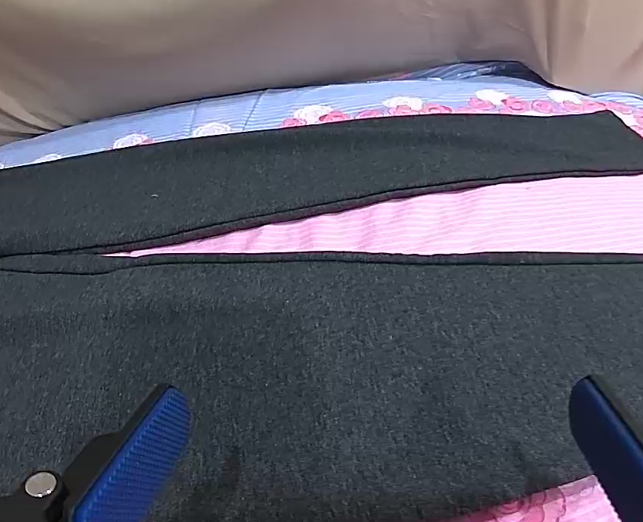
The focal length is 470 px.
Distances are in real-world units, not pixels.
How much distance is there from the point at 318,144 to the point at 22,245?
22.3cm

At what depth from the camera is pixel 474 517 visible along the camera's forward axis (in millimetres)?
141

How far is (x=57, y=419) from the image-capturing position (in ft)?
0.542

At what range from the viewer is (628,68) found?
447 mm

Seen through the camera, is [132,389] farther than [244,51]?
No

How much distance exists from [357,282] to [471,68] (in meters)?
0.414

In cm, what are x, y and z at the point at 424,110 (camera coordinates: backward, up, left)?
(-42.8, 14.5, -9.7)

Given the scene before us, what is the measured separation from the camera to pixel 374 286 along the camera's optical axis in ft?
0.711

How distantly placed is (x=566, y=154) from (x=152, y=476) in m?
0.352

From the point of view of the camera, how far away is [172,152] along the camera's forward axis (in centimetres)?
33.8

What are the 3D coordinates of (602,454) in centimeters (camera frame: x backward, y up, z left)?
(-8.8, -4.6, -6.4)

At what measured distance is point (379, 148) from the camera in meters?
0.327

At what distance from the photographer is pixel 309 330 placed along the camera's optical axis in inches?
7.85

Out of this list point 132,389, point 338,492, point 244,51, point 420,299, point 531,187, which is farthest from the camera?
point 244,51

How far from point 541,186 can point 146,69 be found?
397 mm

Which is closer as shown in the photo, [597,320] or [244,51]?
[597,320]

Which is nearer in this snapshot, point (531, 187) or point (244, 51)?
point (531, 187)

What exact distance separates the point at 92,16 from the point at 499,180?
407mm

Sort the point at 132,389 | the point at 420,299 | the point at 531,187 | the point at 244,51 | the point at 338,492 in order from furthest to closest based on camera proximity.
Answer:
the point at 244,51 > the point at 531,187 > the point at 420,299 > the point at 132,389 > the point at 338,492

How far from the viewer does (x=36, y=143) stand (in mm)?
481

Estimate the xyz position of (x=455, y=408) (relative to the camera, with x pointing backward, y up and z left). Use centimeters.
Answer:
(-16.6, -5.6, -5.0)

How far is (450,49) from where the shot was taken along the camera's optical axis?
49.1cm

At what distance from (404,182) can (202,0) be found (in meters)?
0.278
